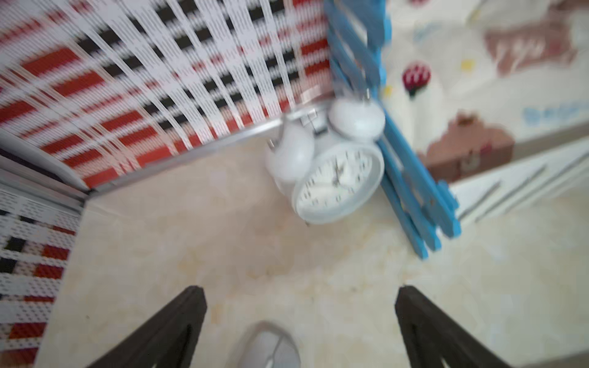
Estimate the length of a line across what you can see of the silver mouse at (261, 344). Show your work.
Real span ≈ 6.3 cm
Edge pixels: (237, 344), (295, 344)
Span in the image = 295 - 237 = 58 px
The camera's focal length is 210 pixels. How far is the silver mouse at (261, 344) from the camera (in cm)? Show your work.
Depth = focal length * real span / span in the image = 210 * 6.3 / 58 = 22.8 cm
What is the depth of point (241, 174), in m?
0.333
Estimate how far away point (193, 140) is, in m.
0.418
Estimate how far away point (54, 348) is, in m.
0.259
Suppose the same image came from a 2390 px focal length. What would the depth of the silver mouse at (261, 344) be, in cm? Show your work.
Depth = focal length * real span / span in the image = 2390 * 6.3 / 58 = 259.6 cm
